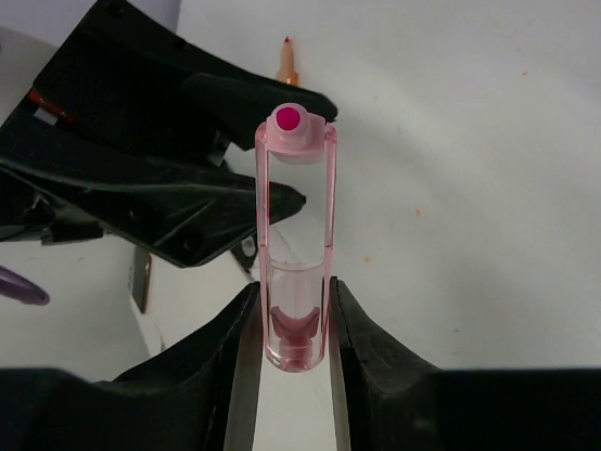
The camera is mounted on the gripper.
Question: Between the surface at (523, 445) and the surface at (82, 152), what's closest to the camera?
Answer: surface at (523, 445)

Question: Between the surface at (449, 220) and the surface at (104, 111), what's closest to the camera?
Answer: surface at (104, 111)

Question: Between the surface at (552, 69) and the surface at (1, 141), what's closest to the camera?
Answer: surface at (1, 141)

Question: i need the depth for the surface at (209, 13)
In centimeters, please. Number only.
Answer: 55.8

Question: The surface at (552, 69) and the surface at (82, 152): distance (centimeters)? Number only.
Answer: 24.3

